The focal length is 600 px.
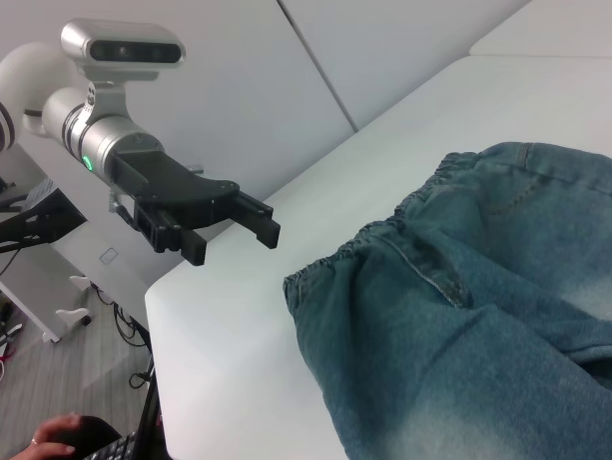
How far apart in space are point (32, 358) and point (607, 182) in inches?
129.88

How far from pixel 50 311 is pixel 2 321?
0.94m

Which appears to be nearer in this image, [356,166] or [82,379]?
[356,166]

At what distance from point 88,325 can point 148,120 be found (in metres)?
2.52

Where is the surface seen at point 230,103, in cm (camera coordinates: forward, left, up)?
(90.0, 11.2, 18.7)

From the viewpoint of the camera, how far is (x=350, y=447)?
16.58 inches

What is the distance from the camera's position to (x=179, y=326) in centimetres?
76.5

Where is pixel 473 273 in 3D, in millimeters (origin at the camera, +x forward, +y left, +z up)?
(458, -127, -33)

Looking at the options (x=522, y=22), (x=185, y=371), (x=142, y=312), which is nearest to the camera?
(x=185, y=371)

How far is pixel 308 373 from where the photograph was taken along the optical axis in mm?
535

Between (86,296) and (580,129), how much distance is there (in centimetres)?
334.2

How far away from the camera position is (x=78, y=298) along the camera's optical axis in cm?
345.4

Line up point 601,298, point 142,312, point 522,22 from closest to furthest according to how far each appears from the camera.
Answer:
point 601,298 → point 522,22 → point 142,312

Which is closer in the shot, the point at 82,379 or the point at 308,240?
the point at 308,240

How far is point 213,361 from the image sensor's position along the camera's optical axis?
2.122ft

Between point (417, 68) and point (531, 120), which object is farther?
point (417, 68)

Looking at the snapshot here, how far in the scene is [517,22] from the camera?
0.93 m

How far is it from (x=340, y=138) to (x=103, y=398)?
1.86 metres

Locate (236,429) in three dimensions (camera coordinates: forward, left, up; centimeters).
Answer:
(53.0, 6.1, -17.4)

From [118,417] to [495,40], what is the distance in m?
1.89

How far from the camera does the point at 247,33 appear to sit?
2.835ft

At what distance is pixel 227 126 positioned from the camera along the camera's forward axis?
91.4 centimetres

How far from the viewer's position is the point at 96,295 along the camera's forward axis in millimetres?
3454
